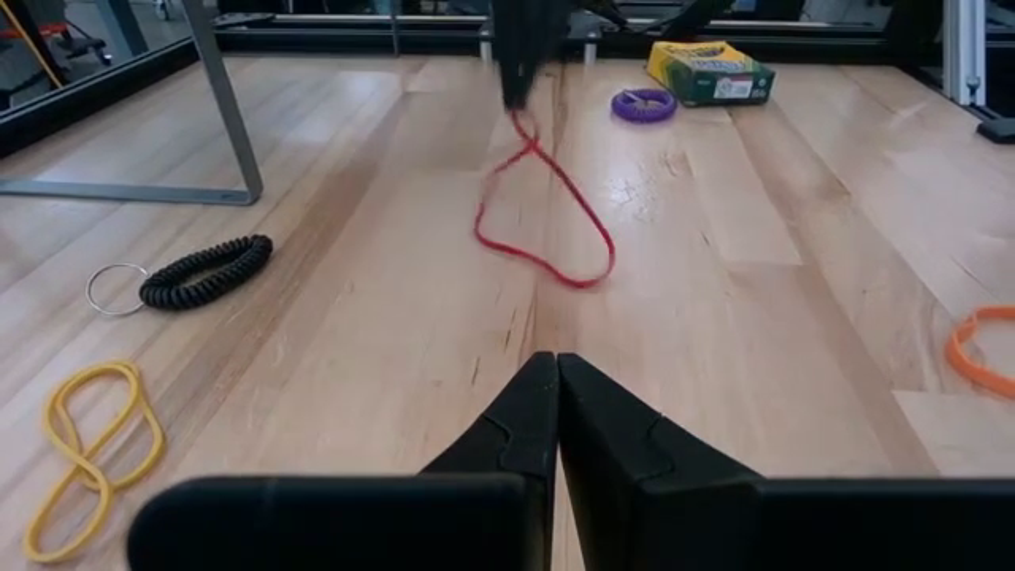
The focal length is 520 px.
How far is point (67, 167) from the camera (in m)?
0.351
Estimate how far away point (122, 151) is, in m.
0.371
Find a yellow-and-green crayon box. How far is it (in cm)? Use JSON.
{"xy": [709, 73], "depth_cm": 41.3}
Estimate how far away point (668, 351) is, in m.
0.211
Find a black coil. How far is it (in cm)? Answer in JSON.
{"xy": [238, 259], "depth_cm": 24.9}
